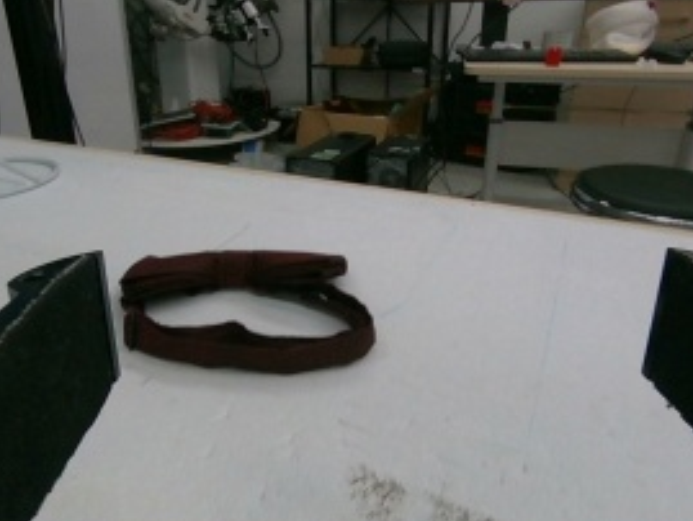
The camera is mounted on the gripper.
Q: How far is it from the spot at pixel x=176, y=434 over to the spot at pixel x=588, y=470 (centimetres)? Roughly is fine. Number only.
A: 14
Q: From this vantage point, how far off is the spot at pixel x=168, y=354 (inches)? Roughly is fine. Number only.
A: 9
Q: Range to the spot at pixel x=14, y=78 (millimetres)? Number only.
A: 1421
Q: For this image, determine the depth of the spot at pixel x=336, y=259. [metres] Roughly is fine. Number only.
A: 0.28
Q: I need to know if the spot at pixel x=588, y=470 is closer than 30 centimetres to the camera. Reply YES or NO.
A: YES
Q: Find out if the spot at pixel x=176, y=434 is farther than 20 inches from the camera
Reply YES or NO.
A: NO
